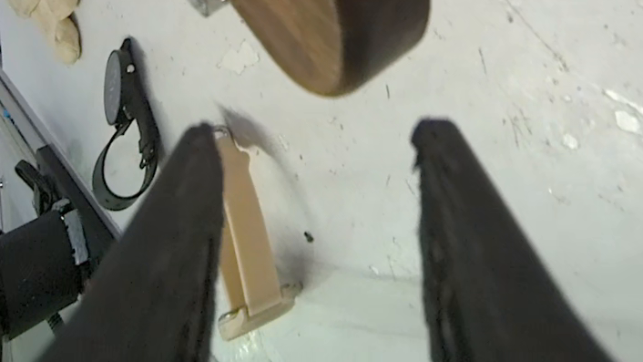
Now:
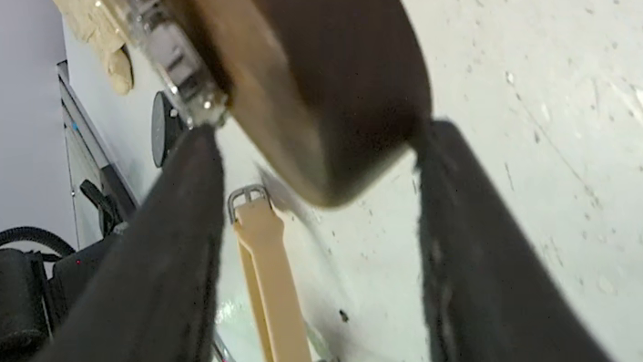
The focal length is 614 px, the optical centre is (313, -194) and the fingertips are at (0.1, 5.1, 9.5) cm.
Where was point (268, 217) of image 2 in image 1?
[233, 152]
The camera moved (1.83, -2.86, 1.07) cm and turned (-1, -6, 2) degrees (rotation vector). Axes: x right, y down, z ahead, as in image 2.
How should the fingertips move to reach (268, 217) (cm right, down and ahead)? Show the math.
In image 1: (233, 152)
Lens distortion: small
Without the rotation = (233, 152) rotated by (1, 6, -2) degrees = (310, 137)
Disparity in y = 137 - 217 = -80 px
Pixels from centre = 137 - (-194) = 331 px
Depth = (focal length · move down - pixels from centre · move ahead) / disparity = (614 · (-2.86) - 331 · 1.07) / (-80) = (-1756.04 - 354.17) / (-80) = -2110.21 / (-80) = 26.4 cm
Right of the camera ≈ -1.9 cm
Down from the camera ≈ 16.5 cm
Offset = (right, down, depth) - fingertips = (-1.9, 16.5, 26.4) - (0.1, 5.1, 9.5) = (-2.0, 11.4, 16.9) cm
Between the fingers? no
